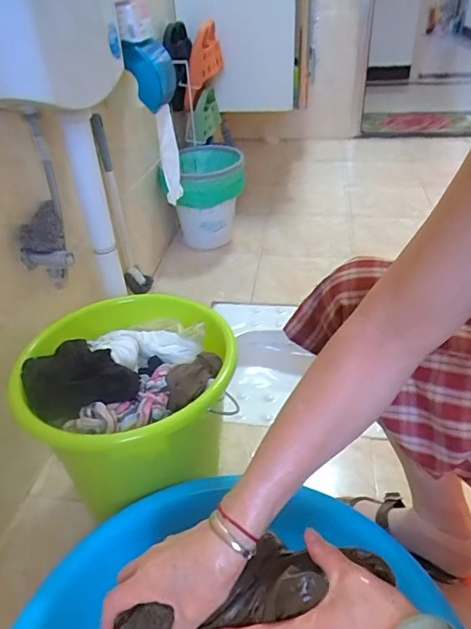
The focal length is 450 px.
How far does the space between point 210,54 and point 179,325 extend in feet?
3.57

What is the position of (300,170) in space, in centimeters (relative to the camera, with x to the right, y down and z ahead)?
(28.5, -62.6, 195.0)

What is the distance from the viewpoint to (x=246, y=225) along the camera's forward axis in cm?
158.5

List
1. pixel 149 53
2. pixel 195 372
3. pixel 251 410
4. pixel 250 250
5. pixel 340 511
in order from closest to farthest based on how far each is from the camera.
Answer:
pixel 340 511
pixel 195 372
pixel 251 410
pixel 149 53
pixel 250 250

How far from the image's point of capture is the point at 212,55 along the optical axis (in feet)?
4.80

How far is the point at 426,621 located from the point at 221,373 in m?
0.37

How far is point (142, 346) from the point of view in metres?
0.73

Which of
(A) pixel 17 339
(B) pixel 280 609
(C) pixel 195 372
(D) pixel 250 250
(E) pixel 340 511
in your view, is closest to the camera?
(B) pixel 280 609

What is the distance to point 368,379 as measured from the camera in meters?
0.38

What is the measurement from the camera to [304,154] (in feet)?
6.92

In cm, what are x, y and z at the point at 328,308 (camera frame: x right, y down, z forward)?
(11.3, -0.8, 54.2)

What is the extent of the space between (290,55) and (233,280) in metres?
1.20

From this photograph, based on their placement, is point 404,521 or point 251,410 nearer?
point 404,521

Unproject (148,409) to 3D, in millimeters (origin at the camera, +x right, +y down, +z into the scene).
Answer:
(-114, 125, 589)

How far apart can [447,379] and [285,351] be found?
737 millimetres

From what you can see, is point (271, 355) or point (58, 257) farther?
point (271, 355)

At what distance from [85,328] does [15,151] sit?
0.29 meters

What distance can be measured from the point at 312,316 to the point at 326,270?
87.2 cm

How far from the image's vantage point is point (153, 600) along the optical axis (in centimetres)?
36.7

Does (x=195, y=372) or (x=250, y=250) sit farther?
(x=250, y=250)

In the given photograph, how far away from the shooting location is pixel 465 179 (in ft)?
0.98

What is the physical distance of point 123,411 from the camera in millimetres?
597

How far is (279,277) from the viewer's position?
4.476ft
